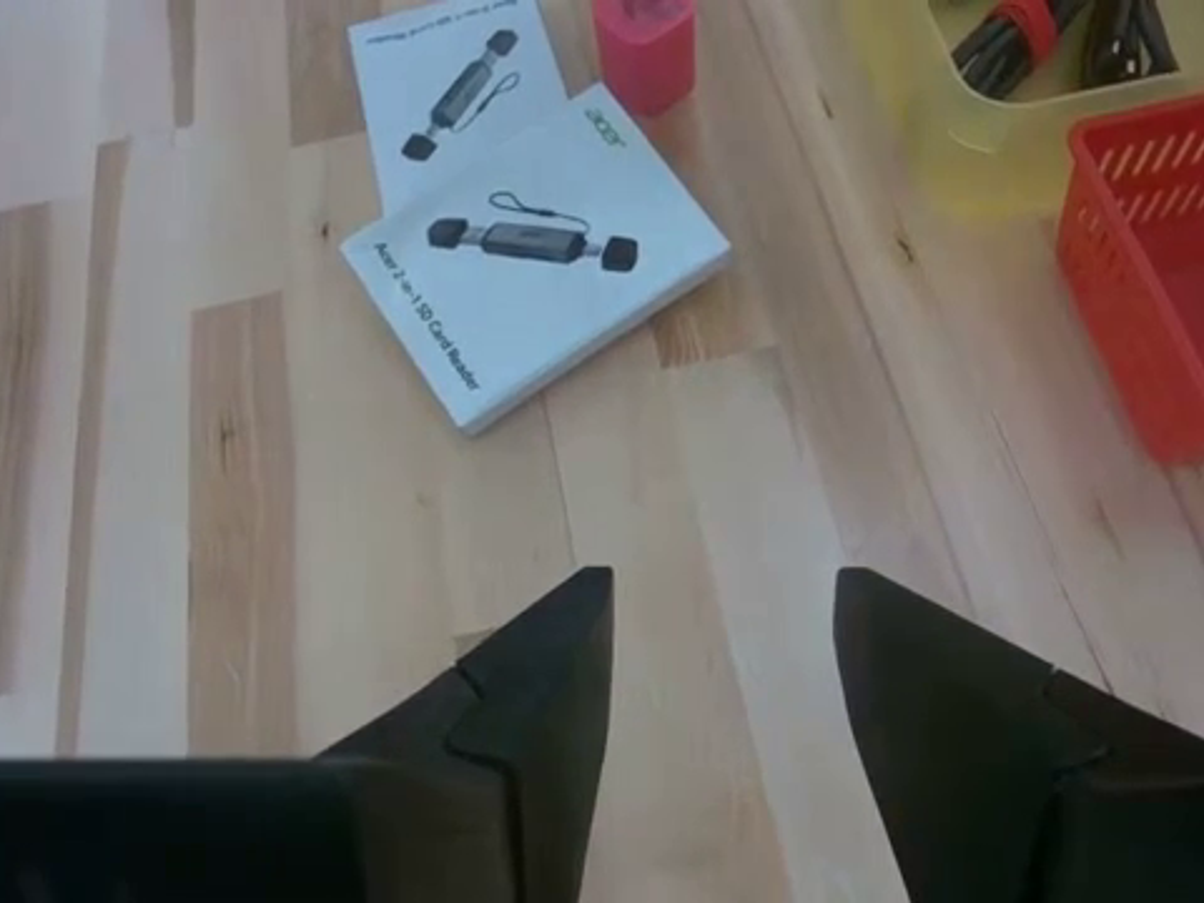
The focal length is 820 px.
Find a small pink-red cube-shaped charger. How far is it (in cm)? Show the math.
Pixel: (633, 66)
Opposite edges: (600, 57), (693, 57)
Apparent span = 693 - 600 = 93 px
Actual span ~ 3.7 cm
Depth = focal length * actual span / apparent span = 820 * 3.7 / 93 = 32.6 cm
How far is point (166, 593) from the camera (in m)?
0.280
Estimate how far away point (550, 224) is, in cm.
29.3
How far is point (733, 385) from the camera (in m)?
0.296
